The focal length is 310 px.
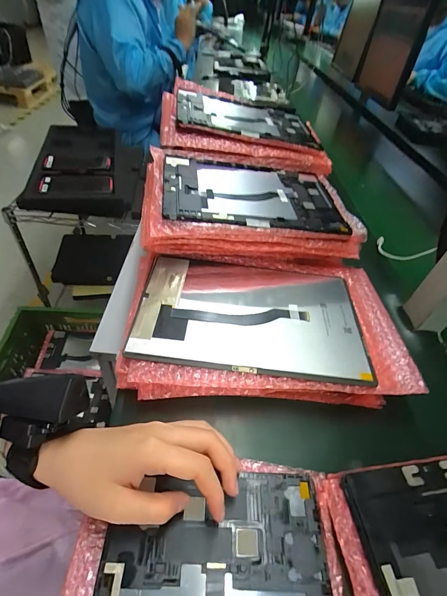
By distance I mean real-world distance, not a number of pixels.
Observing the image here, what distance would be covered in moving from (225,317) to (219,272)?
0.097m

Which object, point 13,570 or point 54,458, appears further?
point 13,570

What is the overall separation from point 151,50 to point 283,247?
0.876 metres

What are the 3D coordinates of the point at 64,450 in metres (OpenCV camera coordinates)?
(-0.117, 0.112, 0.228)

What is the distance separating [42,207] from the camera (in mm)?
768

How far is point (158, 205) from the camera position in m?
0.383

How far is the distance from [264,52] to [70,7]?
78.2 centimetres

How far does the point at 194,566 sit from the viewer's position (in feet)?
0.730

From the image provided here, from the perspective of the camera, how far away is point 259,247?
1.289ft

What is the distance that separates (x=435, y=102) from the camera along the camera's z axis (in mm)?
1300

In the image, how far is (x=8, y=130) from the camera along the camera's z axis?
220.4 centimetres

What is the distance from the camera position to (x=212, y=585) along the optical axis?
0.217 metres

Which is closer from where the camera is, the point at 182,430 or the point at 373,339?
the point at 182,430

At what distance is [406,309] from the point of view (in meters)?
0.412

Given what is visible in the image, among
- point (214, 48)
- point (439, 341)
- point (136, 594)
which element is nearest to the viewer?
point (136, 594)

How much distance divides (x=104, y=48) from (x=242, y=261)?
0.932m

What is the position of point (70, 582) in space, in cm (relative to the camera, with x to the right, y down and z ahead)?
(-10.4, 19.4, 21.3)

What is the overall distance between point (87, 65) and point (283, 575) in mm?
1387

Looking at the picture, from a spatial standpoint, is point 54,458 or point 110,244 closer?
point 54,458

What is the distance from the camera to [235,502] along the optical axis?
9.88 inches

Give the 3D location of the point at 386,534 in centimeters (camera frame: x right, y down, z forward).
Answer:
(12.4, 18.1, 23.8)

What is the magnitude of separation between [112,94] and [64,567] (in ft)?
3.955

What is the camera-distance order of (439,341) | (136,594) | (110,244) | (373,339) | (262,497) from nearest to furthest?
(136,594)
(262,497)
(373,339)
(439,341)
(110,244)
